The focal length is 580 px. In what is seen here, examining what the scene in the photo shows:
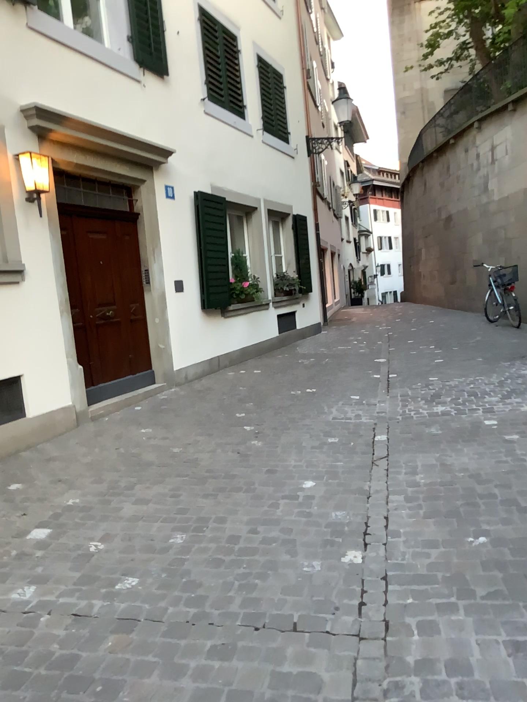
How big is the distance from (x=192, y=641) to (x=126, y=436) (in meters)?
2.85

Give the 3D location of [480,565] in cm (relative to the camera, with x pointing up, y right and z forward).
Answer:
(-95, 93, 248)

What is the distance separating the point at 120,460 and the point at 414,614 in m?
2.57

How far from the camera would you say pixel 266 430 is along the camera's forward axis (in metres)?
4.82

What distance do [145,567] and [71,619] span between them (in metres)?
0.44

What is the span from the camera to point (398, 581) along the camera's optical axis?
96.0 inches

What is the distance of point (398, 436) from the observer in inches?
174

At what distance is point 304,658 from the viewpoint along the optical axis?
6.61 feet

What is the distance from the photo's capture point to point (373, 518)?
121 inches

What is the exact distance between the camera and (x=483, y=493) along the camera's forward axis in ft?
10.5

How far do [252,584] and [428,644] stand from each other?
2.55 feet

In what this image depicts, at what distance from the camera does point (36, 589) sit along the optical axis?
2.56 m

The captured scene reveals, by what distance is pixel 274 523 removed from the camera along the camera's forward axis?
121 inches

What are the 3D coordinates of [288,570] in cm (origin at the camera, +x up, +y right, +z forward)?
(-101, 12, 260)

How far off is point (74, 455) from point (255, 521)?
1.87 metres

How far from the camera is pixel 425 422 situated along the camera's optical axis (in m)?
4.66

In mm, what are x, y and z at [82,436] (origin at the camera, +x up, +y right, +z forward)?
(-782, -1516, 4910)
